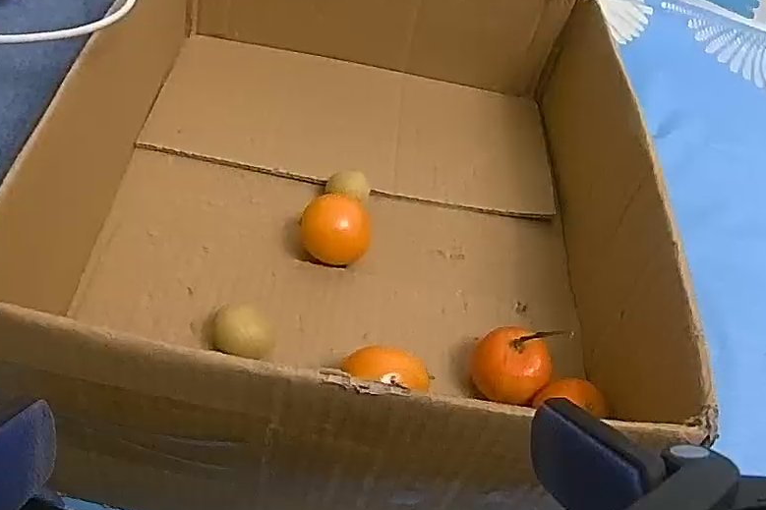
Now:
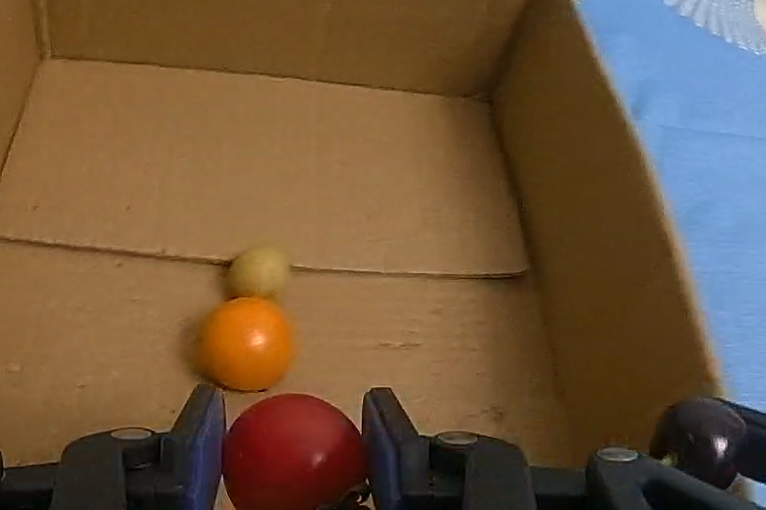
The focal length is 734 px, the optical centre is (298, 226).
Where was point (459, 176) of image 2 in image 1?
[509, 149]
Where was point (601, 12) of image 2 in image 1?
[644, 52]
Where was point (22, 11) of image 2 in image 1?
out of view
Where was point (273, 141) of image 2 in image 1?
[366, 109]
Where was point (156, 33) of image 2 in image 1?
[282, 22]
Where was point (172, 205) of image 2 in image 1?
[285, 142]
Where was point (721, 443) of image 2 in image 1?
moved
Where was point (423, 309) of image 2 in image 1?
[471, 233]
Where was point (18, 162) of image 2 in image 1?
[167, 100]
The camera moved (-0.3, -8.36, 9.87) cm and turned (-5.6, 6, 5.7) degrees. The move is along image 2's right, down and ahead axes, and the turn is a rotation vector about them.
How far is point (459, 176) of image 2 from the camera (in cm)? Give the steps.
Same point in image 1: (509, 149)
Lens distortion: small
Corrected for the turn = (509, 149) rotated by (5.6, -6, -5.7) degrees = (419, 61)
Parallax in y = 61 - 176 = -115 px
Pixels from centre = 61 - 226 = -165 px
Depth = (focal length * move down - pixels from centre * move ahead) / parallax = (734 * (-8.36) - (-165) * 9.87) / (-115) = (-6136.24 - (-1628.55)) / (-115) = -4507.69 / (-115) = 39.2 cm
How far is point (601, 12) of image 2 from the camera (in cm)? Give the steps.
Same point in image 1: (644, 52)
Lens distortion: too large to triangulate
Estimated depth: about 55.4 cm
